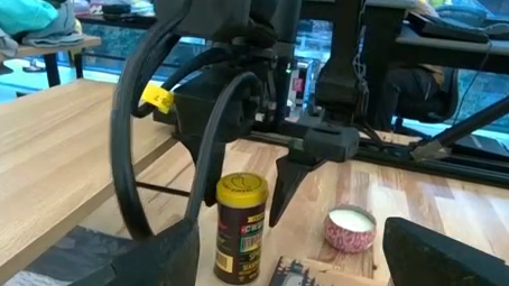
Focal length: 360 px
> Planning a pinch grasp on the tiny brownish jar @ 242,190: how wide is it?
1.7 in
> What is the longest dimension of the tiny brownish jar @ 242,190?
4.5 in
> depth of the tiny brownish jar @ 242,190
12.9 in
